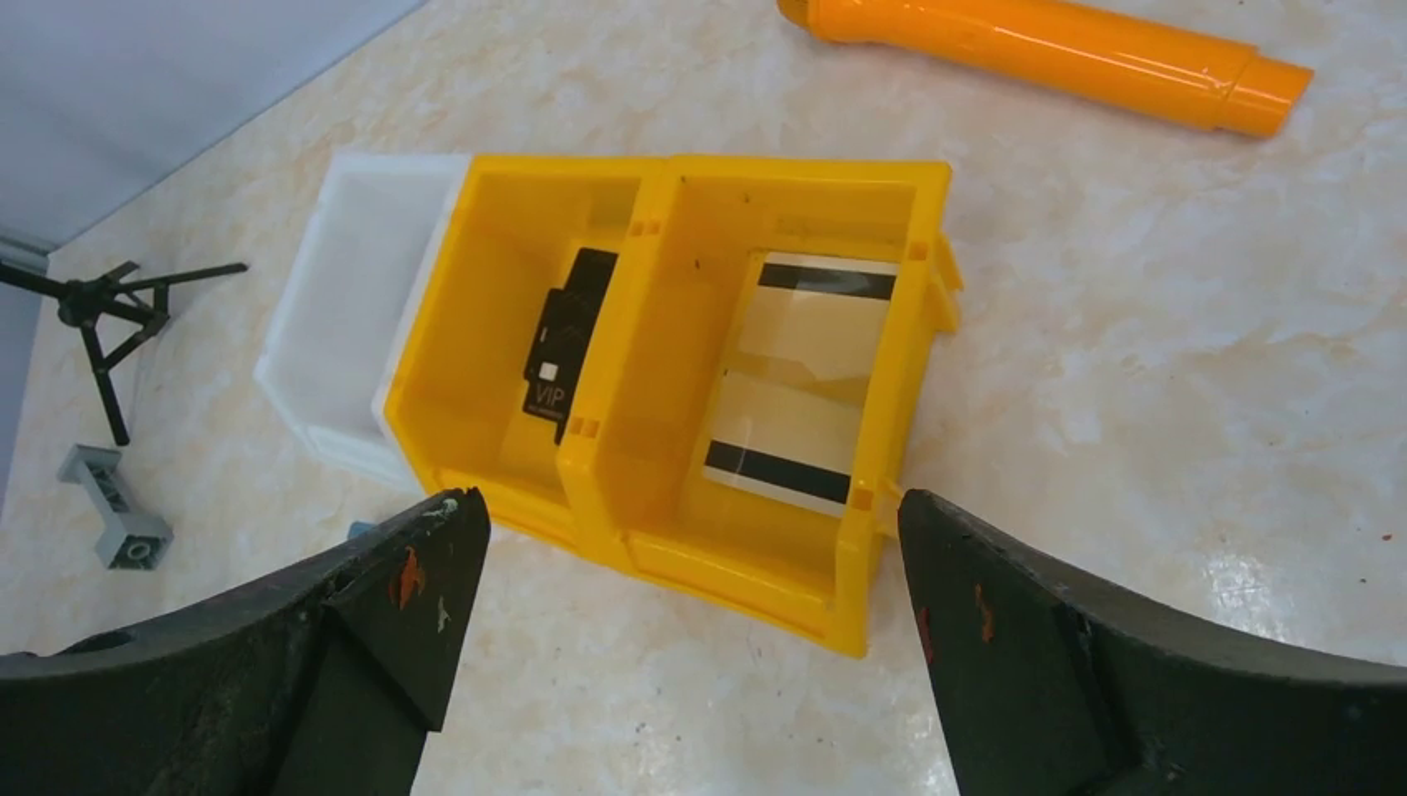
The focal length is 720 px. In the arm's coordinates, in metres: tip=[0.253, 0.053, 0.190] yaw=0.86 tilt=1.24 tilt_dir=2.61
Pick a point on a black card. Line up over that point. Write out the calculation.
Black card: pixel (566, 340)
Going straight down, the gripper lands at: (836, 555)
Gap right in the image ≈ -0.163 m
Gap up in the image ≈ 0.131 m
Image right, in the arm's axes = (cos(yaw), sin(yaw)) = (cos(0.86), sin(0.86)) = (0.652, 0.758)
Image up, in the arm's axes = (-sin(yaw), cos(yaw)) = (-0.758, 0.652)
Move = gap right × image right + gap up × image up = -0.163 × (0.652, 0.758) + 0.131 × (-0.758, 0.652) = (-0.206, -0.038) m
New position = tip + move = (0.253, 0.053) + (-0.206, -0.038) = (0.047, 0.015) m
Length of the move = √((-0.206)² + (-0.038)²) = 0.209 m
Lined up before the move (within 0.02 m)? 0.209 ≥ 0.02, so no
